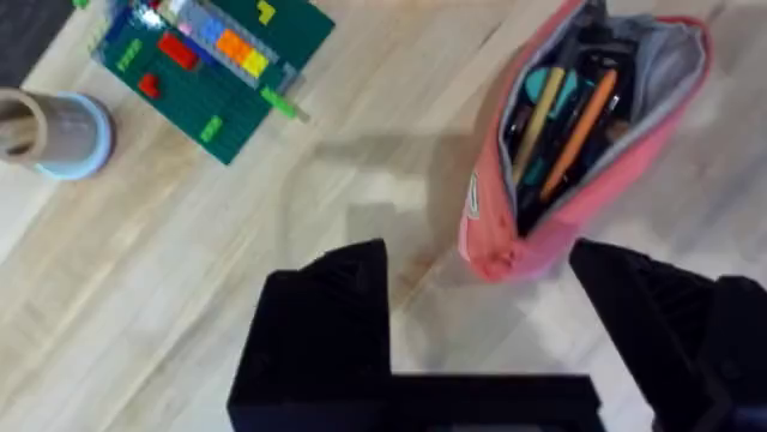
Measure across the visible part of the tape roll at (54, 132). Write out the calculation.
Real span ≈ 7.5 cm
Opposite edges: (52, 177), (59, 93)
Apparent span = √((59 - 52)² + (177 - 93)²) = 84 px
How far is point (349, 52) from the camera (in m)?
0.382
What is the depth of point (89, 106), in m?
0.391
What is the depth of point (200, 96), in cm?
39.1
